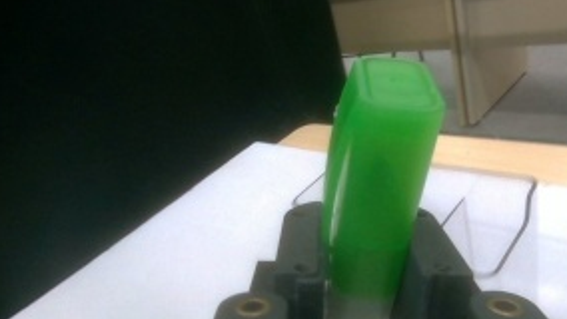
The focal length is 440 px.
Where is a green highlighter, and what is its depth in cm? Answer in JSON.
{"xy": [390, 116], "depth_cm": 6.9}
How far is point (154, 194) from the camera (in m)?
1.08
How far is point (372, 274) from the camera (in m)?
0.08
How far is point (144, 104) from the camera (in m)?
1.04
